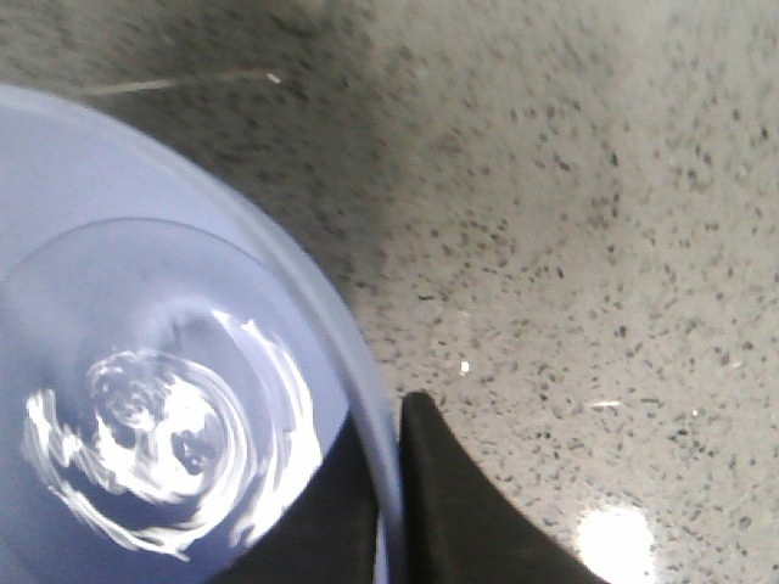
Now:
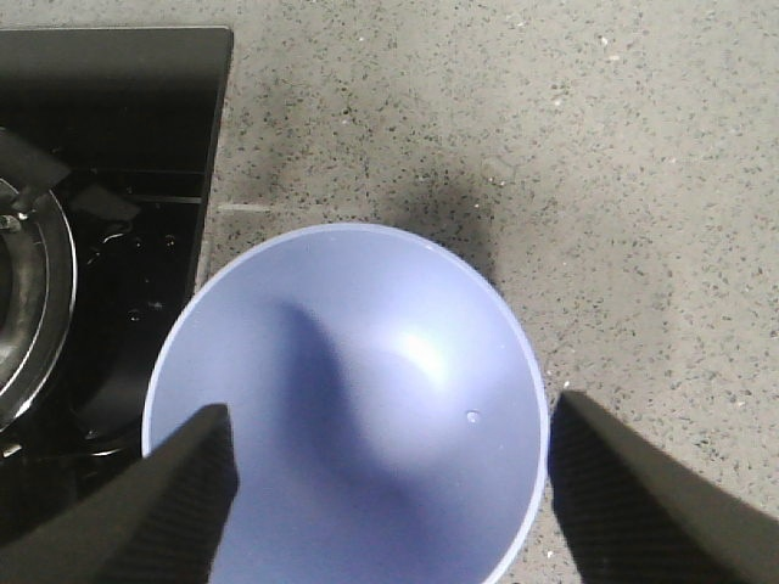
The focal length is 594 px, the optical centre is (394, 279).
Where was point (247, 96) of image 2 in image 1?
out of view
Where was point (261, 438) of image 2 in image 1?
out of view
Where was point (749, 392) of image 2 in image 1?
[749, 344]
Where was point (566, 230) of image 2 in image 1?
[437, 109]
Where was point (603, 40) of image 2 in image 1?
out of view
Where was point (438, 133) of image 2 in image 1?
out of view
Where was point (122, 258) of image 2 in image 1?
out of view
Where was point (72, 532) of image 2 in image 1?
on the gripper
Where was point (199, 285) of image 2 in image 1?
out of view
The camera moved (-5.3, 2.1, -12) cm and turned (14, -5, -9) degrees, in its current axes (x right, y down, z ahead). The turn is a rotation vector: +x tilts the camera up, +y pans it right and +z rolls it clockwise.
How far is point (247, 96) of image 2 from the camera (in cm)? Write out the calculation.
In image 1: out of view, so can't triangulate
Estimated depth ≈ 33.6 cm
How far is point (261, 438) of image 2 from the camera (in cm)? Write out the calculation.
In image 1: out of view, so can't triangulate
Estimated depth ≈ 26.9 cm
